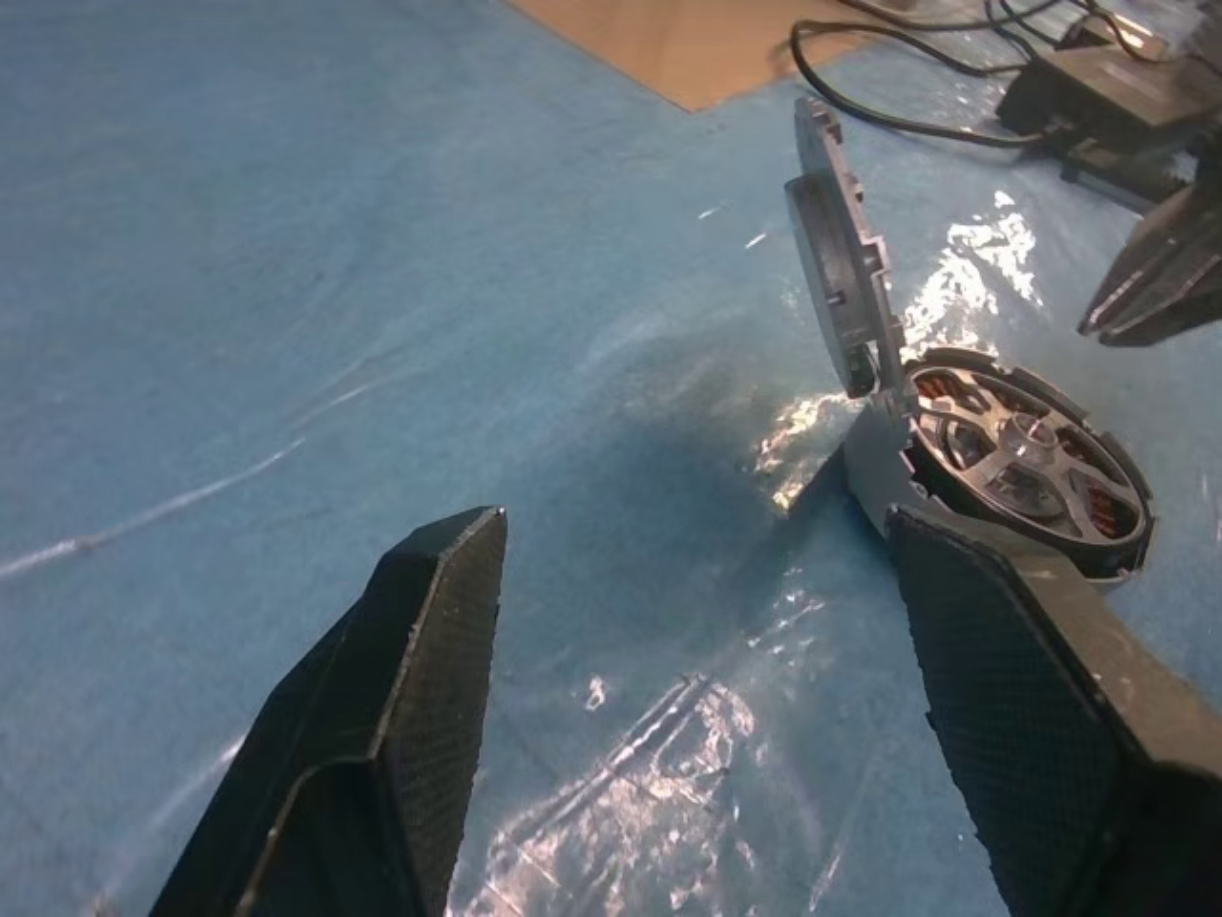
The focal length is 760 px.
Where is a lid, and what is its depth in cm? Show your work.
Position in the image: (846, 266)
Endpoints: (803, 101), (878, 387)
Apparent size = √((878 − 803)² + (387 − 101)²) = 296 px
Physical size ≈ 7.1 cm
Depth = focal length × physical size / apparent size = 760 × 7.1 / 296 = 18.2 cm
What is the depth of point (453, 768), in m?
0.079
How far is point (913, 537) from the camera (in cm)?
9.8
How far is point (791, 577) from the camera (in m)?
0.221
